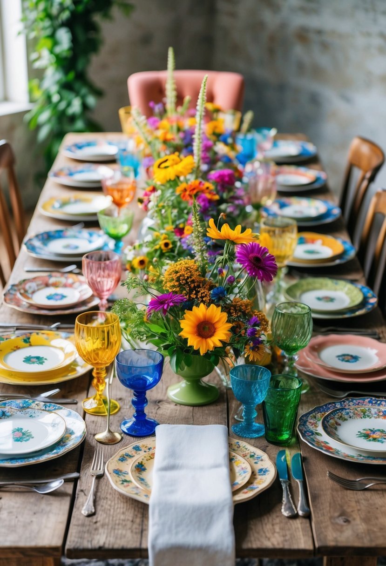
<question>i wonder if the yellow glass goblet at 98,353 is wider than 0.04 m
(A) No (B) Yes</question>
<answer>B</answer>
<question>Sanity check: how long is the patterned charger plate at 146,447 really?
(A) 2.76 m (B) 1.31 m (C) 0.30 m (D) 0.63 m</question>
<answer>C</answer>
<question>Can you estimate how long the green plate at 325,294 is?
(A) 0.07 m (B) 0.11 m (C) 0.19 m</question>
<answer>C</answer>
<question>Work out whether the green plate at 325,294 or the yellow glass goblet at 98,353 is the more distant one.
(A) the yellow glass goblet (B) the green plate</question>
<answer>B</answer>
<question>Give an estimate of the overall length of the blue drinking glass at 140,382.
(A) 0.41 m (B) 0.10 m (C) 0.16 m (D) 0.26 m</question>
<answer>C</answer>
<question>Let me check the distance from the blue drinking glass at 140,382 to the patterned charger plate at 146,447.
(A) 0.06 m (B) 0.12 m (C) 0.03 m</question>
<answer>B</answer>
